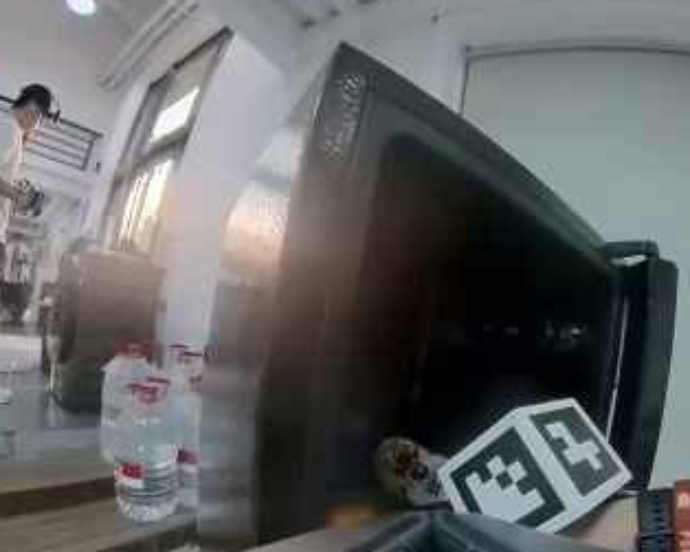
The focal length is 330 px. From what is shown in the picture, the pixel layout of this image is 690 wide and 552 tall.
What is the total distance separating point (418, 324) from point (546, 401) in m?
0.26

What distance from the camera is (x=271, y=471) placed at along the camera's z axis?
5.20 inches

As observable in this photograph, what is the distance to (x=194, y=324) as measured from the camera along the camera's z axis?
2.33m

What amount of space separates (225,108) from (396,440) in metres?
3.16

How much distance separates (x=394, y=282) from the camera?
529mm

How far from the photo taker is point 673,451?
0.78 meters

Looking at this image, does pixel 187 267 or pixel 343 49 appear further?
pixel 187 267

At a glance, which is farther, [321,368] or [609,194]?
[609,194]

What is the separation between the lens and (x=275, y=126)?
7.616ft

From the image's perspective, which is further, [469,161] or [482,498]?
[469,161]

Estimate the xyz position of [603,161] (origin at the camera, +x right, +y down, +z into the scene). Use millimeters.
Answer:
(1142, -596, 1253)

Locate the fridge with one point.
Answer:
(385,322)

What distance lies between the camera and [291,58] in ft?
7.87

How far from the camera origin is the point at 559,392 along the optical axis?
0.32 metres

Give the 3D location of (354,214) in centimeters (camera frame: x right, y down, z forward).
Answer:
(0.4, -2.9, 15.8)

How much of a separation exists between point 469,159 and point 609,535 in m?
0.24

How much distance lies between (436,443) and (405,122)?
474 millimetres

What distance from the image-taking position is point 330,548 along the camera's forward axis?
7.2cm
